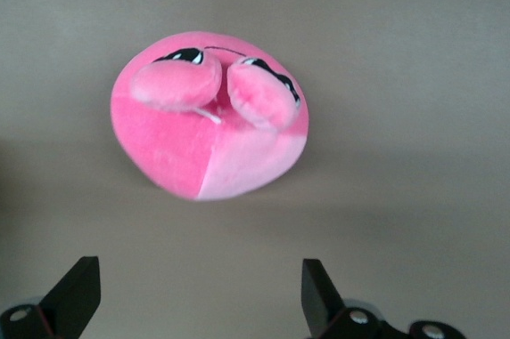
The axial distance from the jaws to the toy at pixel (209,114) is 10 cm.
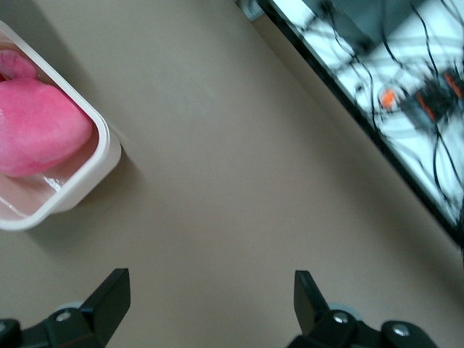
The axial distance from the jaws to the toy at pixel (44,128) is 31 cm.
